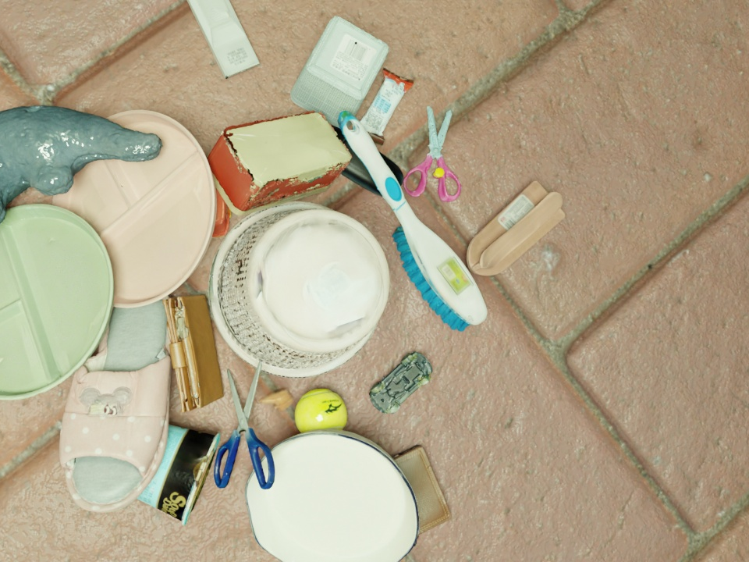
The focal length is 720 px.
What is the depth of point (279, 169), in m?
0.806
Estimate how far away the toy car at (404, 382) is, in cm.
91.6
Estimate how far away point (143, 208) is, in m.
0.820
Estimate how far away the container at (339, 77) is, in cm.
88.8
